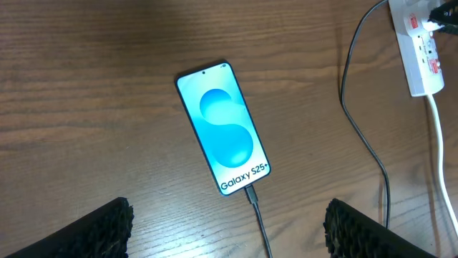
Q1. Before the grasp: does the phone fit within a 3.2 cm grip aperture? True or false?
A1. false

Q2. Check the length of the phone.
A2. about 16.0 cm

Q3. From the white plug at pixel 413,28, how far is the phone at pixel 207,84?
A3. about 34.8 cm

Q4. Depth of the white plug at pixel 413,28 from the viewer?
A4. about 36.8 cm

